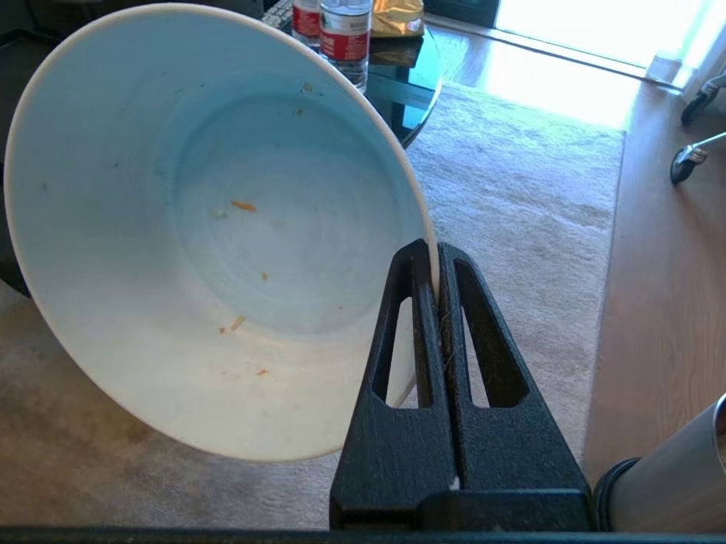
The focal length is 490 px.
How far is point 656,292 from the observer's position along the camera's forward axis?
1042mm

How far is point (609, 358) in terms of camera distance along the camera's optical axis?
0.925m

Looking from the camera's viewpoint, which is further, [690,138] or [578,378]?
[690,138]

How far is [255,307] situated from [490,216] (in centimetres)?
105.6

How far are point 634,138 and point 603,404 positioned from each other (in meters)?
0.945

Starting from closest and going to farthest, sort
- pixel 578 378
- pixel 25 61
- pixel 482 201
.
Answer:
pixel 25 61 < pixel 578 378 < pixel 482 201

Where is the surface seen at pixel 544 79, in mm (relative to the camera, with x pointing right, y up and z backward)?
(616, 652, -1626)

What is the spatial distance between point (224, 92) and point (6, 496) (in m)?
0.824

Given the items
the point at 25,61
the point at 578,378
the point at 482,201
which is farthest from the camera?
the point at 482,201

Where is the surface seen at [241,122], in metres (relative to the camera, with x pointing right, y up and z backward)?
(-0.038, 0.047, -0.156)

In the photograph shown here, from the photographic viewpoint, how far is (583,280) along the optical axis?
1.046 meters

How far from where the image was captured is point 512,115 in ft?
4.812

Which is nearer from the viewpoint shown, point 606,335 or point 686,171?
point 606,335

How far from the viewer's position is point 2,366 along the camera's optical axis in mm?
857

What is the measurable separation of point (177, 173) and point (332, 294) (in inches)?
2.56

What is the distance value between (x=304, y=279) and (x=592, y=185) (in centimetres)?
127.6

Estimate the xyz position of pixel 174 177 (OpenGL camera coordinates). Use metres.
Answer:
(-0.062, 0.031, -0.166)

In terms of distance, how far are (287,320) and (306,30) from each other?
58.7 centimetres

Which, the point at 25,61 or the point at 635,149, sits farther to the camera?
the point at 635,149

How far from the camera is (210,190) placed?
0.170 metres

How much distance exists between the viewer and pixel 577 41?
181.2 centimetres

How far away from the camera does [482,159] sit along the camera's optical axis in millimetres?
1315

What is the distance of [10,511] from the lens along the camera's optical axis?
0.704 m
